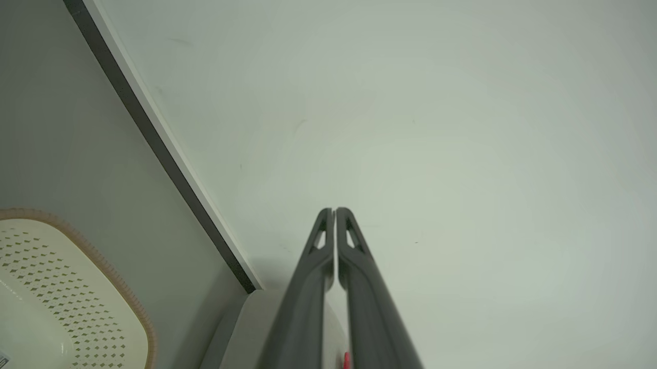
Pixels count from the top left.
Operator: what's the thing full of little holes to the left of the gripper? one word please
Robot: basket
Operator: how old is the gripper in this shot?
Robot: i can't tell its age from a photo.
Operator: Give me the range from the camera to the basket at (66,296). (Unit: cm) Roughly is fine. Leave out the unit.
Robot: 34
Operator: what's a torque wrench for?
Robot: it tightens a bolt or nut to a set amount of torque.
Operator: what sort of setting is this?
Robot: it looks like a plain indoor spot with a pale wall and a grey surface beside it.
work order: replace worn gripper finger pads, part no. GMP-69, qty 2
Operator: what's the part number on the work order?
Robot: it's GMP-69
